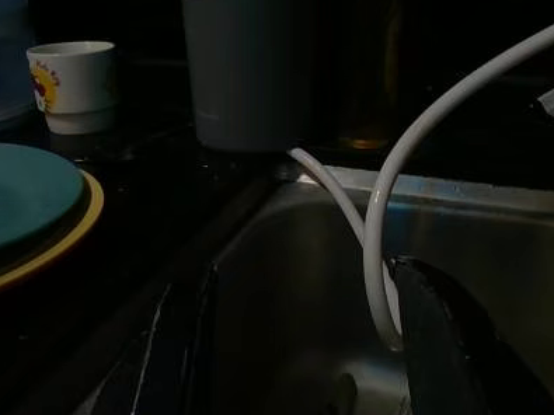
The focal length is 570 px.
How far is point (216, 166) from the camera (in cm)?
47.5
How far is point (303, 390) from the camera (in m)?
0.510
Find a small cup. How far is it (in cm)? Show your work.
Location: (72, 72)
Endpoints: (33, 88), (113, 86)
Size in the image = √((113 - 33)² + (88 - 86)²) = 80 px
True size ≈ 7.4 cm
Depth = focal length × true size / size in the image = 570 × 7.4 / 80 = 52.7 cm
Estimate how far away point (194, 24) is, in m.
0.468
